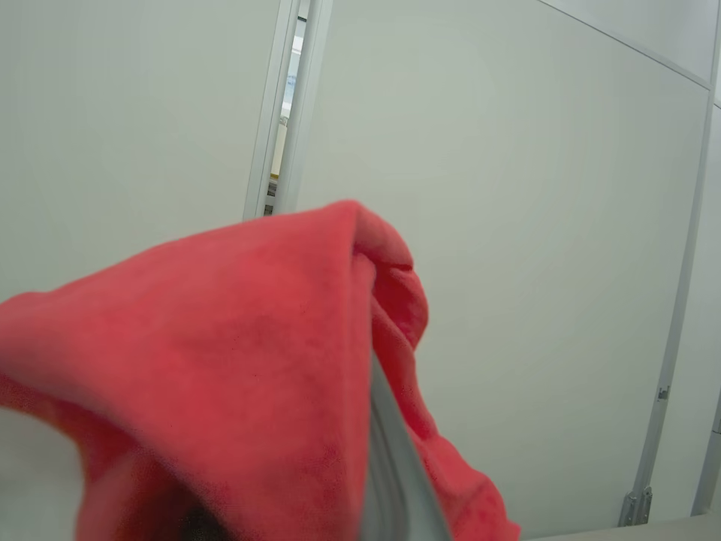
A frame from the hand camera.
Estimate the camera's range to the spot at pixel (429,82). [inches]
About 25.4 in from the camera.
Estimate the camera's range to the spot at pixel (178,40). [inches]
About 18.8 in from the camera.
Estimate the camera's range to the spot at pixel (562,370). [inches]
About 33.3 in from the camera.
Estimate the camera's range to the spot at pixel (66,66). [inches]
About 16.6 in from the camera.
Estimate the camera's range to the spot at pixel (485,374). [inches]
About 30.1 in from the camera.
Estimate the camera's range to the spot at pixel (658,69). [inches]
About 34.5 in from the camera.
